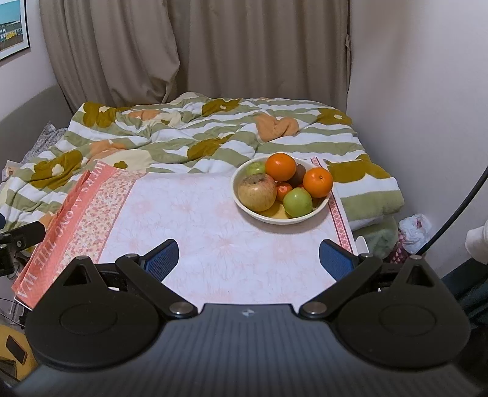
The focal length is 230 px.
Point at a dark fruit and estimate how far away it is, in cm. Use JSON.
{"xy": [297, 180], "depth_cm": 46.0}
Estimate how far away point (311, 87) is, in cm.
147.5
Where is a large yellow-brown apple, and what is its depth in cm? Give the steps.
Pixel: (256, 191)
Opposite edges: (238, 196), (276, 189)
Apparent span = √((276 − 238)² + (196 − 189)²) = 39 px
Actual span ≈ 7.0 cm
Distance from the camera = focal length × actual span ÷ apparent span = 230 × 7.0 ÷ 39 = 41.3 cm
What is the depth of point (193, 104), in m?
1.288
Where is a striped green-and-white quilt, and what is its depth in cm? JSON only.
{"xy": [195, 132], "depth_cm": 107.8}
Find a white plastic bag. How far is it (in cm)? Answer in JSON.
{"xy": [415, 228], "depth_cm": 67.4}
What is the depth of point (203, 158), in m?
0.847
